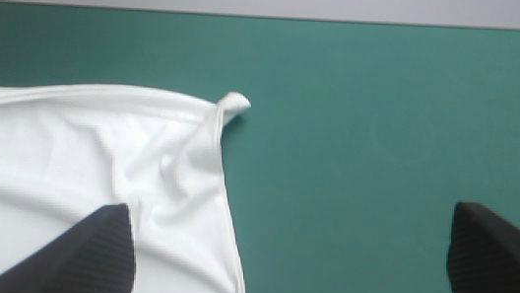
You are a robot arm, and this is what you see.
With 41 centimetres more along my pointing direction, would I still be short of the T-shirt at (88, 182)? no
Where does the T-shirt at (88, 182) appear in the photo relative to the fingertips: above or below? above
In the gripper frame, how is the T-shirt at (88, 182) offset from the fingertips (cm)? 15.8 centimetres to the left; 12.0 centimetres down; 24.2 centimetres forward
